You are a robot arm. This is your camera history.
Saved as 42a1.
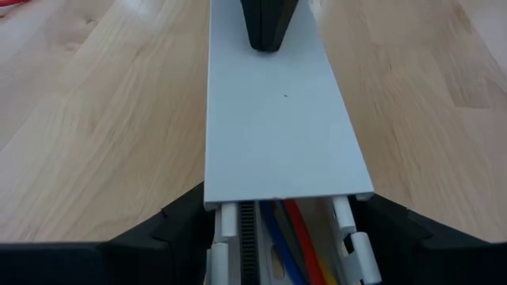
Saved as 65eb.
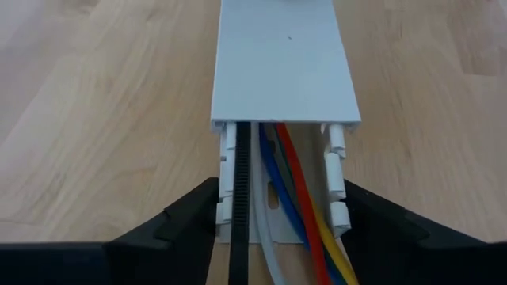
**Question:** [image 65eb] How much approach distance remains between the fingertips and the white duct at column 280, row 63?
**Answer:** 0.6 centimetres

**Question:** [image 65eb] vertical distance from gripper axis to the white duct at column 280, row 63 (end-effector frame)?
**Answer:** 5.1 centimetres up

